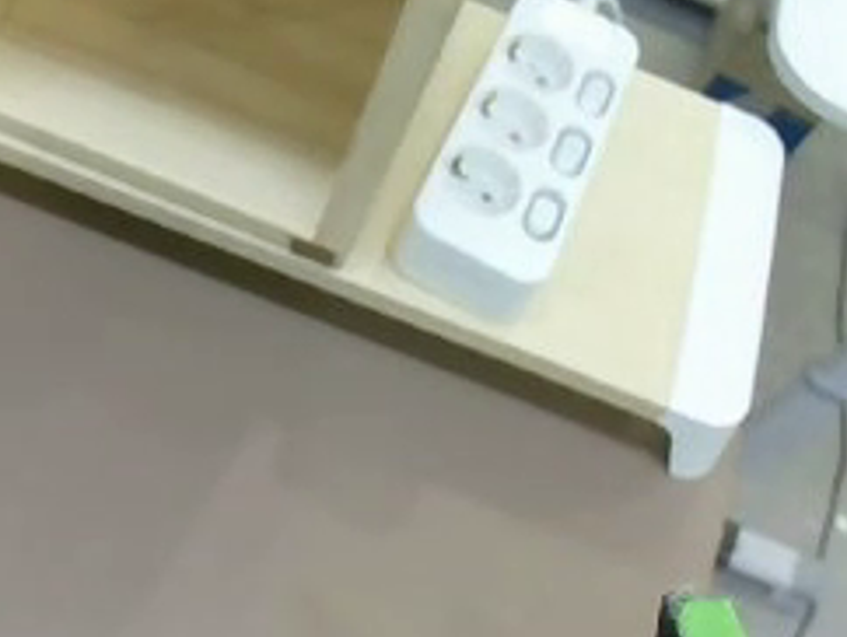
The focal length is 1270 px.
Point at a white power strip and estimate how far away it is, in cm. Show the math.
Pixel: (495, 208)
Edge pixels: (462, 113), (591, 177)
Size in pixels = √((591 − 462)² + (177 − 113)²) = 144 px
Actual size ≈ 6.9 cm
Distance from the camera = focal length × actual size / size in pixels = 1270 × 6.9 / 144 = 60.9 cm
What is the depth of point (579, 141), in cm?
59.3
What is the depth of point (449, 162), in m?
0.582
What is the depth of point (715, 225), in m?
0.630
